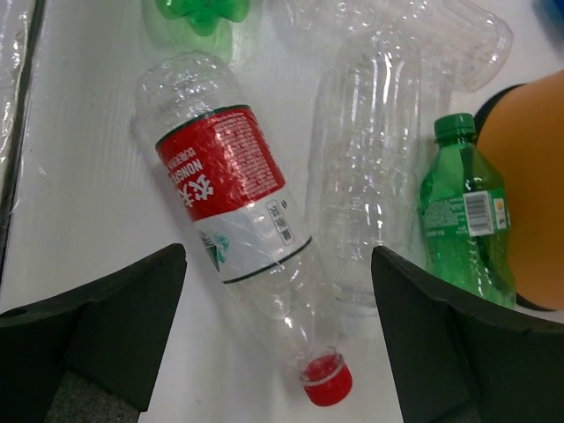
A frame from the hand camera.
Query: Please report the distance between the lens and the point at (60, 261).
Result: 20.8cm
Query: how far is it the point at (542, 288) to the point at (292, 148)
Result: 24.8cm
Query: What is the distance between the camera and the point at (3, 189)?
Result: 19.9cm
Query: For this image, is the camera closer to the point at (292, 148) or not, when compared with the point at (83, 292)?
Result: no
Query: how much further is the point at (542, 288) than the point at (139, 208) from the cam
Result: 7.2cm
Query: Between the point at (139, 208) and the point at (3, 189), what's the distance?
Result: 7.4cm
